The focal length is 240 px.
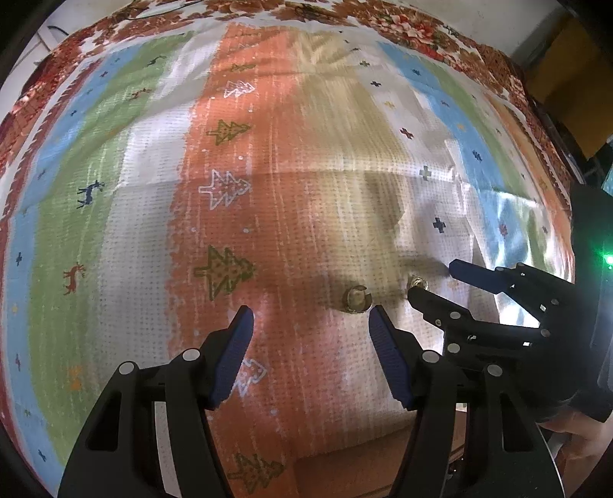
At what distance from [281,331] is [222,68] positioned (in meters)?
0.321

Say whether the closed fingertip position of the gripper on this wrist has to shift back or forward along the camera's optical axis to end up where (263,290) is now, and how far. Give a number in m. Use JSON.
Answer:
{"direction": "forward", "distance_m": 0.025}

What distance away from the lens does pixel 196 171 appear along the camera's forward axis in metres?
0.172

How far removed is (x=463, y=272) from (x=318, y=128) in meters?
0.191

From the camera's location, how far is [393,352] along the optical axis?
0.085m

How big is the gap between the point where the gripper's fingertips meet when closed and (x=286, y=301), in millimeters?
30

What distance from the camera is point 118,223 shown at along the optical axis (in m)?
0.143

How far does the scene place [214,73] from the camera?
0.716ft

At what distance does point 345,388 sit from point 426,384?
0.093m

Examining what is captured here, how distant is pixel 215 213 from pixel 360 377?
15.9 cm

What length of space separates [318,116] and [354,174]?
81 millimetres

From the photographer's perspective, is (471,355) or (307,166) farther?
(307,166)

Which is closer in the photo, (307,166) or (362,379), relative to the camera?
(362,379)

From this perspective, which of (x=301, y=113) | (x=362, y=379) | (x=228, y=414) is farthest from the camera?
(x=301, y=113)

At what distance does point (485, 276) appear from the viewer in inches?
6.02

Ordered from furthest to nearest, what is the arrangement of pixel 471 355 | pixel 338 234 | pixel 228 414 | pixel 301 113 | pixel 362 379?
pixel 301 113 > pixel 338 234 > pixel 362 379 > pixel 228 414 > pixel 471 355

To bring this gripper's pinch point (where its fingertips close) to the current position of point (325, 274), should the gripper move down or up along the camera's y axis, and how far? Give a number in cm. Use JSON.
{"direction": "up", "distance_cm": 2.0}

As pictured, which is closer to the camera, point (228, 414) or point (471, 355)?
point (471, 355)

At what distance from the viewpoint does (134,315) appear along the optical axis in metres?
0.126

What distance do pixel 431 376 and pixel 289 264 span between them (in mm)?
119

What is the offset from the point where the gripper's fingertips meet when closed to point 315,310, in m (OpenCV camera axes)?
(0.003, 0.004, 0.026)

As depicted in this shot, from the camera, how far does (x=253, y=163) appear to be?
0.184 meters

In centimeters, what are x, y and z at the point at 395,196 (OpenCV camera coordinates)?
(7.7, -5.1, 19.8)

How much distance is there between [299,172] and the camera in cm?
18.9

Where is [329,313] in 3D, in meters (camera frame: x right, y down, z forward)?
(0.013, 0.041, 0.157)

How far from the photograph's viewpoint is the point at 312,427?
0.428ft

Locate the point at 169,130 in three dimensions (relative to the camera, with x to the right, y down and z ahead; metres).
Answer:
(-0.138, -0.121, 0.177)
